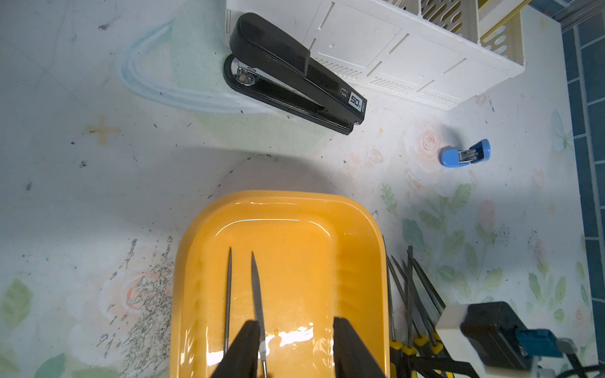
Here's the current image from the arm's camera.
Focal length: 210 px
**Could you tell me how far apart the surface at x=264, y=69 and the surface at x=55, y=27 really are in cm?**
Roughly 17.0cm in a straight line.

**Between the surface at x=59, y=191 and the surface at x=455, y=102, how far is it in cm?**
Around 45.4cm.

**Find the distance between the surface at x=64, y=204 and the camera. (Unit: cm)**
Roughly 16.7cm.

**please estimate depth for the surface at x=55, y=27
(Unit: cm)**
It's about 17.4cm away.

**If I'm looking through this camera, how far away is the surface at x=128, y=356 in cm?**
17.3cm from the camera.

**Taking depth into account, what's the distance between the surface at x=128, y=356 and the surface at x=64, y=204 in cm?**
It comes to 12.6cm.

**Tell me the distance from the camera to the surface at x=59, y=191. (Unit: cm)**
Around 16.7cm.

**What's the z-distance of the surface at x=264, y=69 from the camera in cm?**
The depth is 18.5cm.

